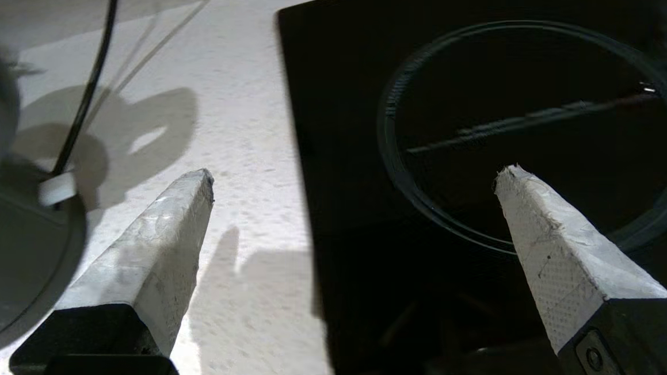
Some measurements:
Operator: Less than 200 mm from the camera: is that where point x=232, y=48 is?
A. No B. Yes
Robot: A
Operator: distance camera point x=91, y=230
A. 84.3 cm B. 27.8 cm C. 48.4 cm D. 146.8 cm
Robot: B
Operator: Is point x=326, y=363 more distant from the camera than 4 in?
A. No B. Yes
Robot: B
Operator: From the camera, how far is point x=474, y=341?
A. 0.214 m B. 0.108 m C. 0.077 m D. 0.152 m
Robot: A
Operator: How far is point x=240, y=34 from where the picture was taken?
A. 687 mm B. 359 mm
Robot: B
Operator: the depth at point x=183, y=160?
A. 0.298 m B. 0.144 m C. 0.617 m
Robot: A
